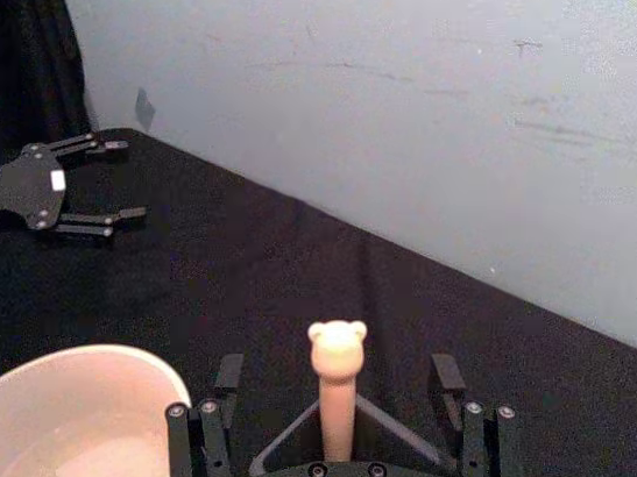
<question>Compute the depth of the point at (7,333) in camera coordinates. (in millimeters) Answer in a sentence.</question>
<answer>From the lens, the point at (7,333) is about 397 mm away.</answer>
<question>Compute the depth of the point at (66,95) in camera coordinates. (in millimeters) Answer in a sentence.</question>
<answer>The range from the camera to the point at (66,95) is 881 mm.</answer>
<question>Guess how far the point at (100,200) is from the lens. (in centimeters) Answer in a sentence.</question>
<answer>From where the picture was taken, the point at (100,200) is about 61.1 cm away.</answer>
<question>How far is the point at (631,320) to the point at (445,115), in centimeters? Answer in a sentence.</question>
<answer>The distance of the point at (631,320) from the point at (445,115) is about 23.3 cm.</answer>
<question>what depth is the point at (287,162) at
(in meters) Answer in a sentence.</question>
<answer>From the viewpoint of this photo, the point at (287,162) is 0.588 m away.</answer>
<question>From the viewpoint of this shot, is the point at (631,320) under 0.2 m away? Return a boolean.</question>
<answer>False</answer>
